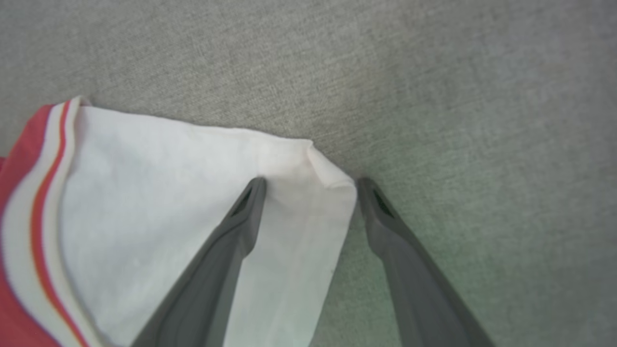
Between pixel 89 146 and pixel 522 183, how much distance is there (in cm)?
18.3

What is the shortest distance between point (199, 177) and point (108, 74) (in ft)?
0.212

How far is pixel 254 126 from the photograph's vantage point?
98mm

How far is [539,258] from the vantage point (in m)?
0.084

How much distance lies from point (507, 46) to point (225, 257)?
12.0cm

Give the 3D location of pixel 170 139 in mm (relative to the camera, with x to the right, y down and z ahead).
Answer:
(-59, -13, 102)

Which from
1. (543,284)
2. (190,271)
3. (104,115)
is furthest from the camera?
(104,115)

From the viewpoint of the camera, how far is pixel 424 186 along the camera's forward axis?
9.1cm

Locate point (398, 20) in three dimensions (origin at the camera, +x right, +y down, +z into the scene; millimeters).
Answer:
(34, -55, 85)

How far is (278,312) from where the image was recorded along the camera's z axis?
106 mm

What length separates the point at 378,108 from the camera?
0.294 ft

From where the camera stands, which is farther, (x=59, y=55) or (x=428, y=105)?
(x=59, y=55)

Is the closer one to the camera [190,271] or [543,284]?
[190,271]

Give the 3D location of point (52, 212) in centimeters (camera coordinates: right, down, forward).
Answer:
(-12.6, 2.1, 11.0)

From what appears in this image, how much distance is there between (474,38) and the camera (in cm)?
8.2

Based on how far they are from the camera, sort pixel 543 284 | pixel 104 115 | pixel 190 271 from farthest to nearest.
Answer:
pixel 104 115 > pixel 543 284 > pixel 190 271

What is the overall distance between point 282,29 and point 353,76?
0.109 ft

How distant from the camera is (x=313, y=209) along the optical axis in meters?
0.098

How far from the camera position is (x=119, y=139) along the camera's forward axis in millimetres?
104

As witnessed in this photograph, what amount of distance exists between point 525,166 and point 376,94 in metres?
0.060

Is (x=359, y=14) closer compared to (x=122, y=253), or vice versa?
(x=359, y=14)

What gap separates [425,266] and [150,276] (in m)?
0.120

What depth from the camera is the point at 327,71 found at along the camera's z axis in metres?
0.090
